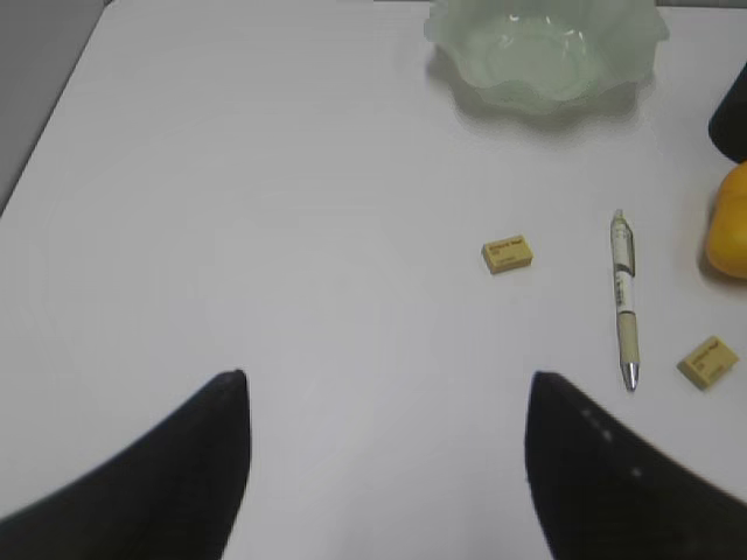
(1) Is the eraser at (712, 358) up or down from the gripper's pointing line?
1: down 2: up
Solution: 1
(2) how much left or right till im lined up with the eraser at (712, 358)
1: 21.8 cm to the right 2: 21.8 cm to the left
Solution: 1
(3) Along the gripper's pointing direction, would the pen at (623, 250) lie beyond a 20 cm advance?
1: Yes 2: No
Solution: 1
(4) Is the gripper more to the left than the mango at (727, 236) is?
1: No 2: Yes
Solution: 2
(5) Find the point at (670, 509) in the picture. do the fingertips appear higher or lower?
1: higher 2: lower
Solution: 1
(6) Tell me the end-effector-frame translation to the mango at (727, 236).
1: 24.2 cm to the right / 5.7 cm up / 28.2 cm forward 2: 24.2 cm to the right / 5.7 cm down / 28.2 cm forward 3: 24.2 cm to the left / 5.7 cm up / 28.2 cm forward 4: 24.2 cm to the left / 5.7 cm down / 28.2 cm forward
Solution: 2
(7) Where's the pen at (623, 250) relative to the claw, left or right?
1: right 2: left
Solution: 1
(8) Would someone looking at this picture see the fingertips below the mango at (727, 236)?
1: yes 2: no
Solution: 1
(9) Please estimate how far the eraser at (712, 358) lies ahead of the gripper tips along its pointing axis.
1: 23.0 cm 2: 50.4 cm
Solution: 1
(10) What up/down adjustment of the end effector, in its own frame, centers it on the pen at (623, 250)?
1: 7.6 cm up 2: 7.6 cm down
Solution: 2
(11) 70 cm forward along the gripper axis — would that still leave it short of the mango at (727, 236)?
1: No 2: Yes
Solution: 1
